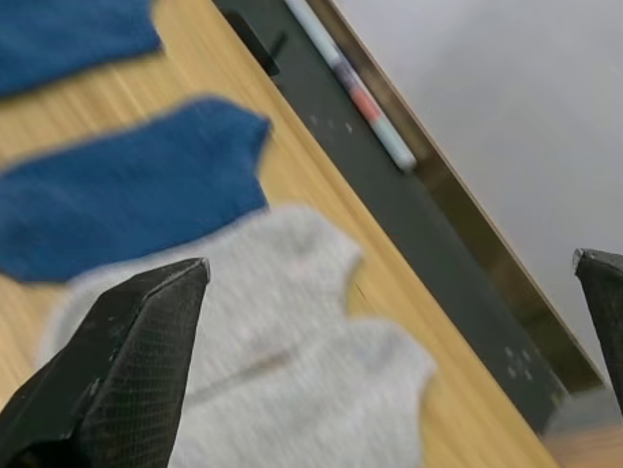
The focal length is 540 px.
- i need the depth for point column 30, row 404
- 6.4 centimetres.
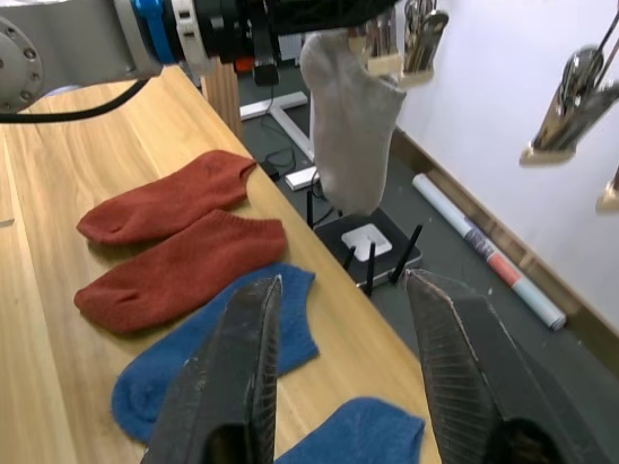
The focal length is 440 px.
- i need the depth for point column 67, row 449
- 29.6 centimetres.
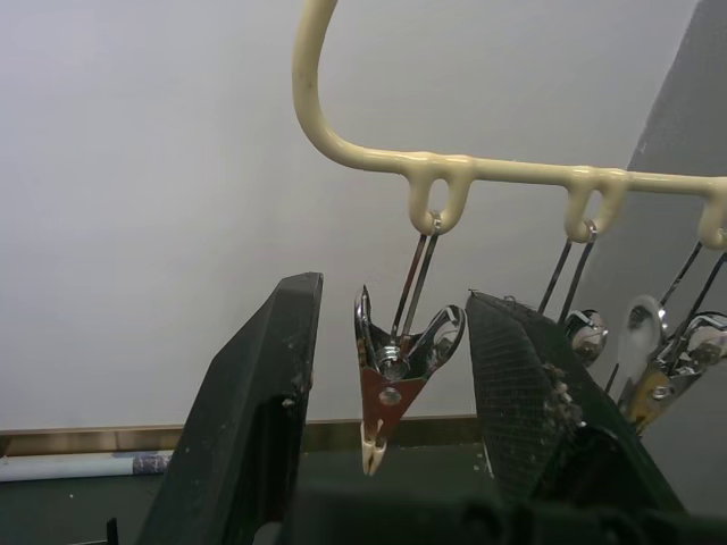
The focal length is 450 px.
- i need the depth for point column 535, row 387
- 7.1 centimetres.
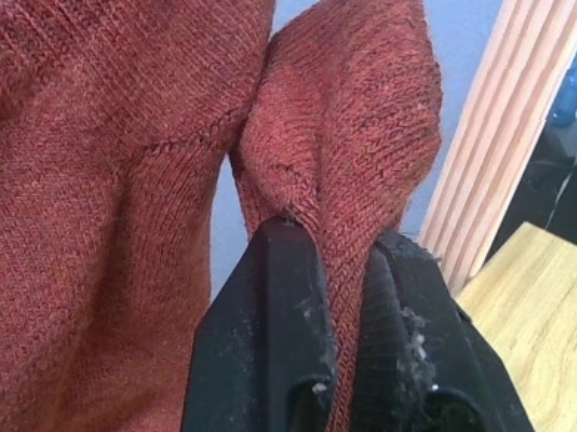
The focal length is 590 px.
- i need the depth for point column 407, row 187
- 8.4 centimetres.
